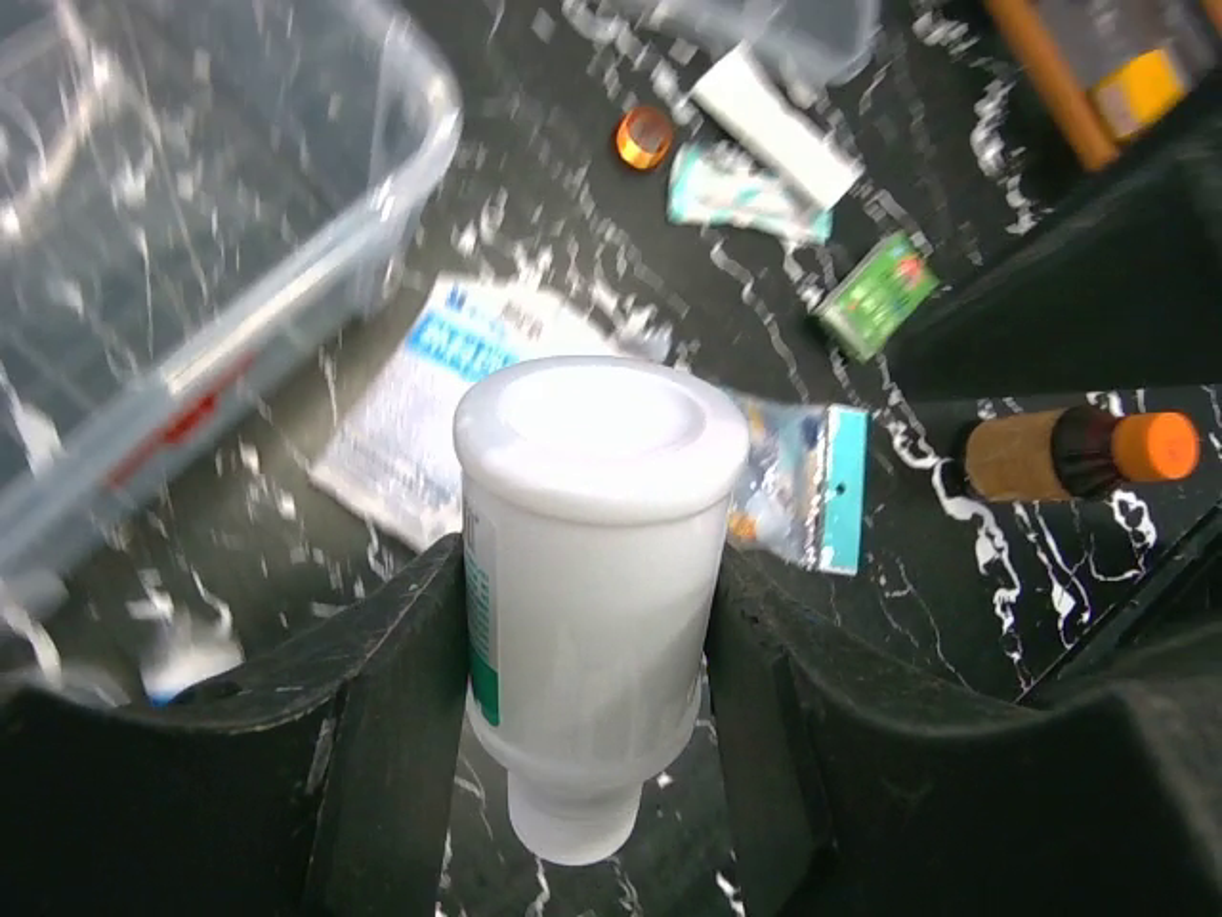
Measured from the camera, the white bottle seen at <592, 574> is 0.105 m away.
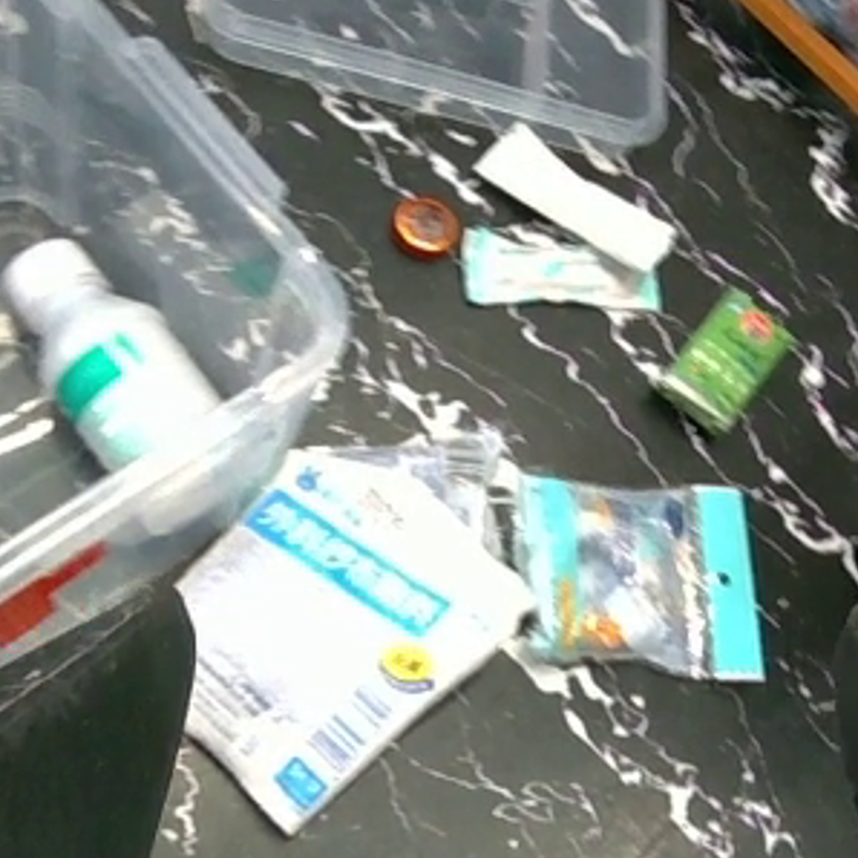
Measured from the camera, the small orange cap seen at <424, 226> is 0.463 m away.
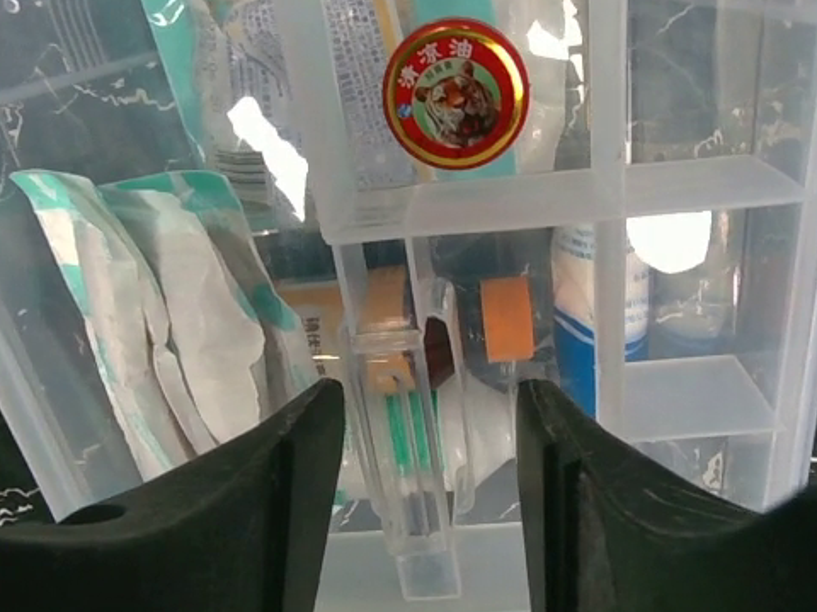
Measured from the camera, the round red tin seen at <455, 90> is 0.115 m away.
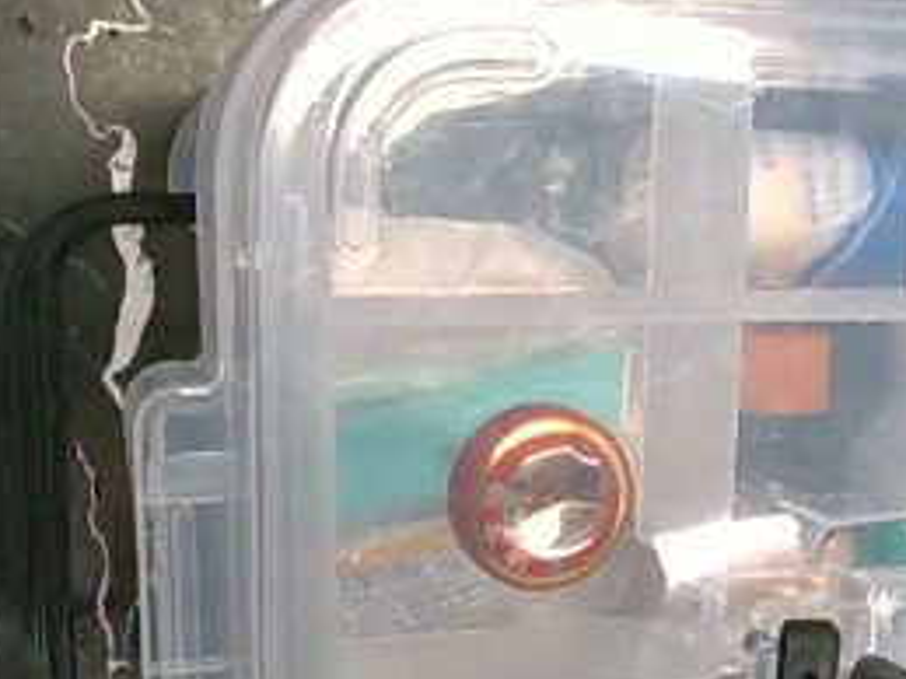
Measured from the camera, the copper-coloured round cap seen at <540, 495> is 0.177 m away.
